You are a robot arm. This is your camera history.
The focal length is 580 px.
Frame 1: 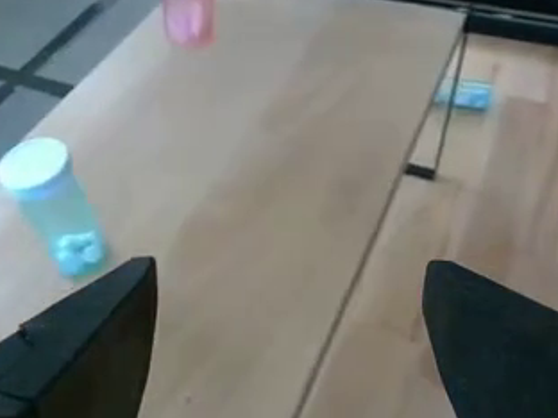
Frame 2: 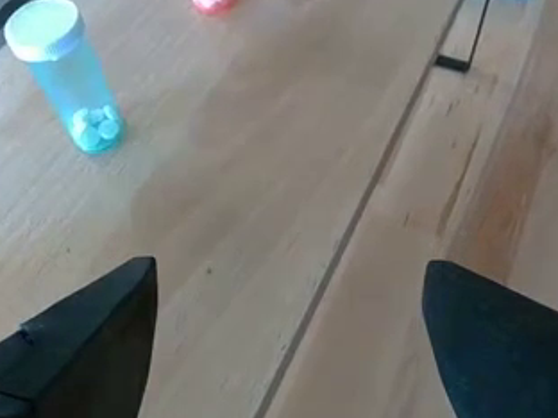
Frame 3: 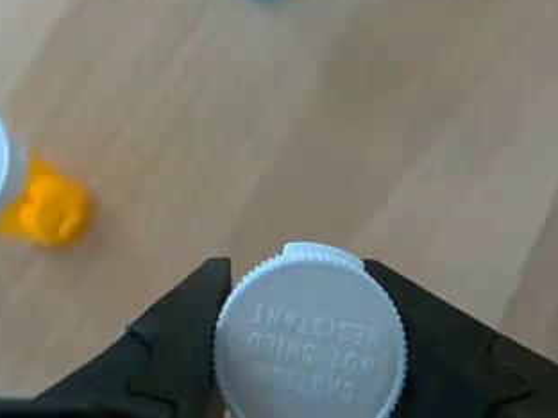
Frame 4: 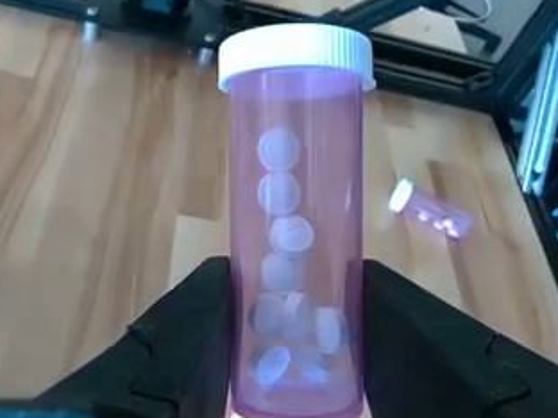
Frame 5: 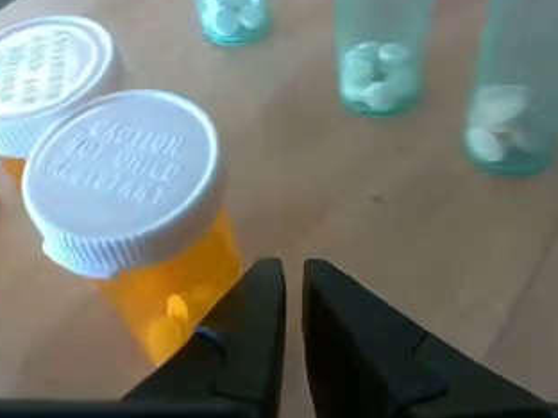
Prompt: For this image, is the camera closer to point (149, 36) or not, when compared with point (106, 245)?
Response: no

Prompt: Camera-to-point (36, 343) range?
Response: 12.6cm.

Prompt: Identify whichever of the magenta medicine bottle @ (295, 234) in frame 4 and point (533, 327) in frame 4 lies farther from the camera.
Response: Point (533, 327) in frame 4 is further.

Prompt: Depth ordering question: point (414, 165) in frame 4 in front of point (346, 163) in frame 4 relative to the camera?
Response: no

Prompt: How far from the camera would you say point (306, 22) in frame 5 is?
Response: Roughly 18.2cm from the viewpoint.

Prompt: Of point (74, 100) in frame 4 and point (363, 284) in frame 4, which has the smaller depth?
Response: Point (363, 284) in frame 4 is nearer.

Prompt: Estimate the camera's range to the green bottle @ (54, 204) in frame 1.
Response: Approximately 21.6cm.

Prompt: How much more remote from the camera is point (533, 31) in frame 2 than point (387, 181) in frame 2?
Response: 6.4cm, approximately.

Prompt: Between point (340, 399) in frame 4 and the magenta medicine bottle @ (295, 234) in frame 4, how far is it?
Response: Around 2.8cm, point to point.

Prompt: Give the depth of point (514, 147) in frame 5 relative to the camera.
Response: The depth is 13.6cm.

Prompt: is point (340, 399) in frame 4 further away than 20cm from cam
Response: no

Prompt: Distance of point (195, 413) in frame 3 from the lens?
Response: It's roughly 6.6cm from the lens.

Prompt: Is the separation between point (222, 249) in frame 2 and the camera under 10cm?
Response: no

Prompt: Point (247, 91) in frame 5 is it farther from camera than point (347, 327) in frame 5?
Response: yes

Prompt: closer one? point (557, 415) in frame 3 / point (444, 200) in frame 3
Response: Pretty sure it's point (557, 415) in frame 3.

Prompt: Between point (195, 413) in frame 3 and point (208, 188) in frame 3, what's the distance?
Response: I get 11.1cm.

